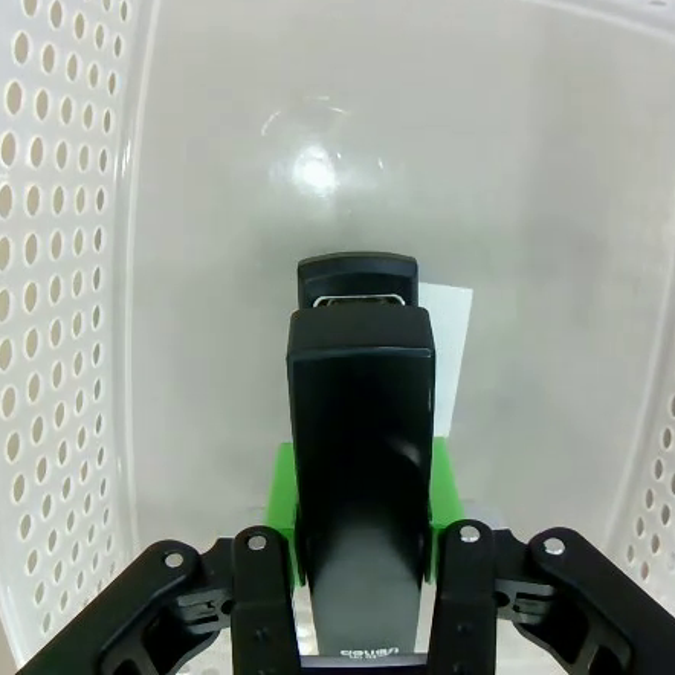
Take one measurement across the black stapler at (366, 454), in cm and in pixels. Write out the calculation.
Actual size ≈ 2.7 cm
Endpoints: (293, 454), (431, 454)
Apparent size = 431 − 293 = 138 px
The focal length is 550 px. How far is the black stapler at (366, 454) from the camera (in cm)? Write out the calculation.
Distance = focal length × actual size / apparent size = 550 × 2.7 / 138 = 10.8 cm
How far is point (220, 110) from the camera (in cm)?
16.0
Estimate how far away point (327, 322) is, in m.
0.10
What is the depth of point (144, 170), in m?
0.16
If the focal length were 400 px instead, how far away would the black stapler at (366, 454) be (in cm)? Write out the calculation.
Distance = focal length × actual size / apparent size = 400 × 2.7 / 138 = 7.8 cm
